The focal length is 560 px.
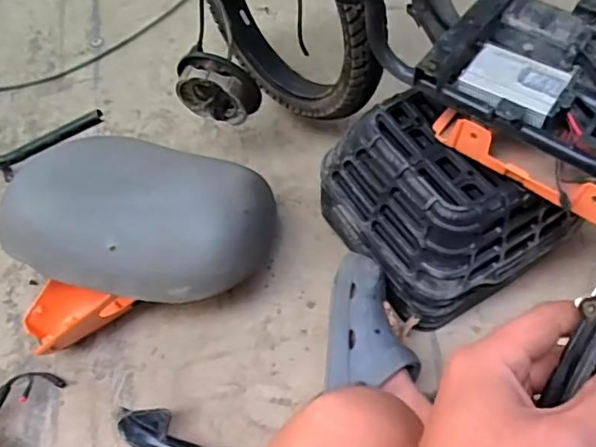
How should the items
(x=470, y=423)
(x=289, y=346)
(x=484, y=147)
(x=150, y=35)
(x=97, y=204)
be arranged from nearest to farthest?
(x=470, y=423) < (x=484, y=147) < (x=97, y=204) < (x=289, y=346) < (x=150, y=35)

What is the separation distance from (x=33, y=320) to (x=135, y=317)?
0.131 m

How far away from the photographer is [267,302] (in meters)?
0.789

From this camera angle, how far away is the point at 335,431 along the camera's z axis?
0.269m

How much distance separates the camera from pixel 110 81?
102.7 cm

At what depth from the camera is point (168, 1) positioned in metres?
1.148

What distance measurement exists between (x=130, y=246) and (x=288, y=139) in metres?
0.362

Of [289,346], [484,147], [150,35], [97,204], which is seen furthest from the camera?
[150,35]

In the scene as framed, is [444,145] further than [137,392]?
No

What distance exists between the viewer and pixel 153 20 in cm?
111.1

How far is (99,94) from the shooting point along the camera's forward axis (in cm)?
101.0

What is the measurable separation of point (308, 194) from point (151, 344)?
0.323 meters

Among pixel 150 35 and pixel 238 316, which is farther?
pixel 150 35

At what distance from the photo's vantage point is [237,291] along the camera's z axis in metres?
0.799

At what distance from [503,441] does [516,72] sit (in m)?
0.480

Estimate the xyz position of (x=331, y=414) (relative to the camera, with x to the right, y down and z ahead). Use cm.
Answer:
(1.6, 9.4, 27.6)

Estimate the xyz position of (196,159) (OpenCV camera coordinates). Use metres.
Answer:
(-0.130, -0.082, 0.716)

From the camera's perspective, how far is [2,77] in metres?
1.044

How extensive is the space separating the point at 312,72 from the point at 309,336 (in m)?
0.494

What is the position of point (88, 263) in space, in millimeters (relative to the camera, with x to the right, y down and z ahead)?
(-255, 48, 678)

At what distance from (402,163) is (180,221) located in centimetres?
27.5

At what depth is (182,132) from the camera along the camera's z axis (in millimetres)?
959

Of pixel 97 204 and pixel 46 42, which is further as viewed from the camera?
pixel 46 42
